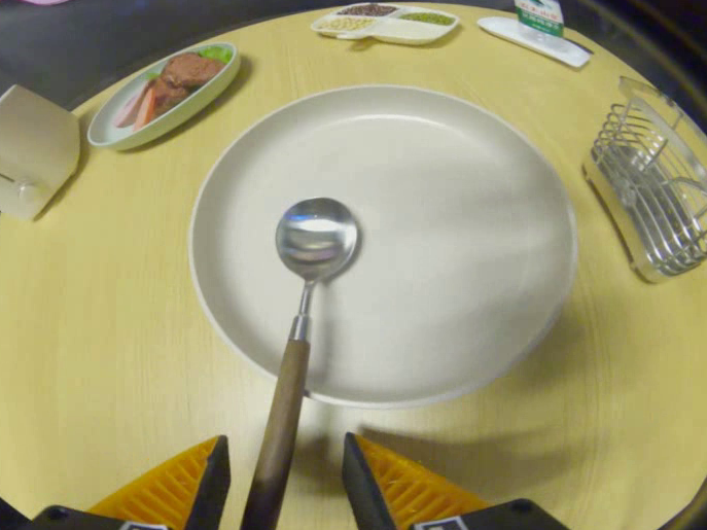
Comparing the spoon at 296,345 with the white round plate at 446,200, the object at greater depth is the white round plate.
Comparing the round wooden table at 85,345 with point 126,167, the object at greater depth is point 126,167.
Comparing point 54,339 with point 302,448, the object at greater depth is point 54,339.
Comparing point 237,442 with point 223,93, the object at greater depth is point 223,93.
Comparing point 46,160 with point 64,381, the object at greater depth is point 46,160.
